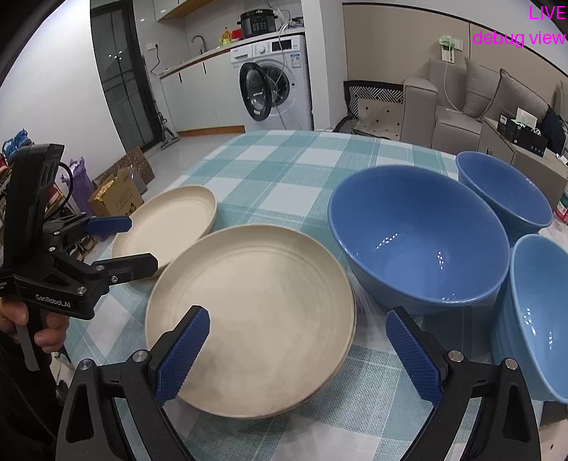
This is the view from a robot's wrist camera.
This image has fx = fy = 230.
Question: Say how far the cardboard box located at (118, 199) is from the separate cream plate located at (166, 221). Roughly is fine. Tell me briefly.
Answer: Just about 1139 millimetres.

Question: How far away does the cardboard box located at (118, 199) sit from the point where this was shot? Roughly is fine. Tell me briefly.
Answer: It's 1110 millimetres away.

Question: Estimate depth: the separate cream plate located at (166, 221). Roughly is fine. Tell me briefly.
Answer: I'd say 347 millimetres.

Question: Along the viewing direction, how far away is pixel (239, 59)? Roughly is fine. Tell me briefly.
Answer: It's 1340 millimetres away.

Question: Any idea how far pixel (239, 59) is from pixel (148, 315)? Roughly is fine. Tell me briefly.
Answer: approx 1829 millimetres

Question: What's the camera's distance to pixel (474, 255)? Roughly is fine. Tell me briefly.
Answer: About 155 millimetres from the camera.

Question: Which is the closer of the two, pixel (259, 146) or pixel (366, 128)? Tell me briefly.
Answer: Pixel (259, 146) is the nearer one.

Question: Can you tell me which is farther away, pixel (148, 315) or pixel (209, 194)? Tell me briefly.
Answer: Pixel (209, 194) sits farther back.

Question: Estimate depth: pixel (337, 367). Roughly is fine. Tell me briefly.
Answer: Somewhere near 136 millimetres.

